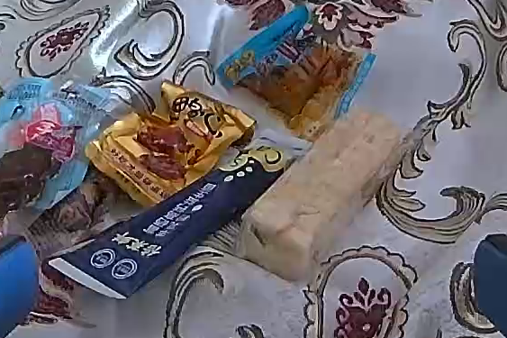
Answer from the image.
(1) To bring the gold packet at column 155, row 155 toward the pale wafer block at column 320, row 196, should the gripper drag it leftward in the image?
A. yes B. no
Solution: B. no
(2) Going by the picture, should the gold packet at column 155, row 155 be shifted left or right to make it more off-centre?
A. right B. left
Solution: B. left
